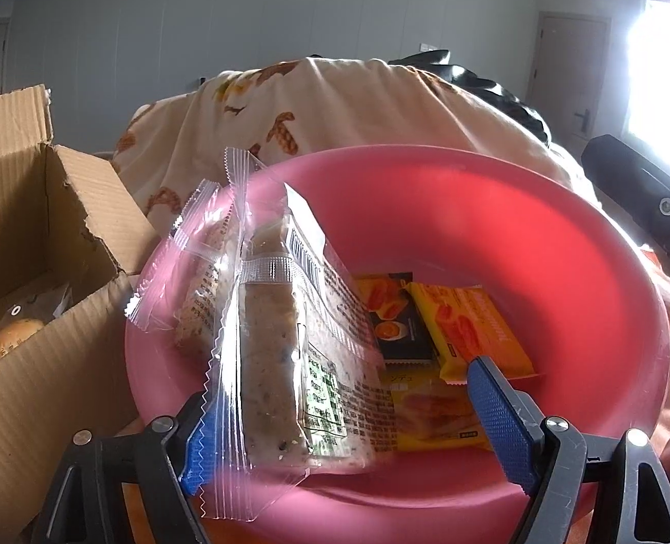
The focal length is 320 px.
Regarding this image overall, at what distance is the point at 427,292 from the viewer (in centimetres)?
25.1

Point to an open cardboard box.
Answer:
(25, 214)

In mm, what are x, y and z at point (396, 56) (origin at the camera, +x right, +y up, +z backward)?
(487, 1868, -2222)

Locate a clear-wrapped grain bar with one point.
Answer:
(276, 363)

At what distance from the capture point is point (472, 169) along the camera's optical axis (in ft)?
0.832

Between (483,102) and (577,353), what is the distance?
37.2 centimetres

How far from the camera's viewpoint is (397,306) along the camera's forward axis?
0.259 metres

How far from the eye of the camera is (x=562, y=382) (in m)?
0.174

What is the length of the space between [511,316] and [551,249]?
7.3 cm

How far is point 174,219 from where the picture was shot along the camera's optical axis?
389 millimetres

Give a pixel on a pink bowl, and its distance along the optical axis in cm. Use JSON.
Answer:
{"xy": [589, 245], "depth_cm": 18.0}

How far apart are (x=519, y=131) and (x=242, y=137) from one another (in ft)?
1.346

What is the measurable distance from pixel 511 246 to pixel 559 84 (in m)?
3.318

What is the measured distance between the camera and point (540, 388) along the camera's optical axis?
192mm

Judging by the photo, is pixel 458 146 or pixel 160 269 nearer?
pixel 160 269

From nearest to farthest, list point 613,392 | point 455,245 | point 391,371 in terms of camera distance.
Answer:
1. point 613,392
2. point 391,371
3. point 455,245

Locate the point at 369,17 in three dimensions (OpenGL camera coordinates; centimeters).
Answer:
(23.1, 210.4, -196.3)

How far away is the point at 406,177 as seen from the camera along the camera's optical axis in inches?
11.08

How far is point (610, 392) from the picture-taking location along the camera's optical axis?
118 millimetres

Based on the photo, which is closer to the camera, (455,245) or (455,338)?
(455,338)
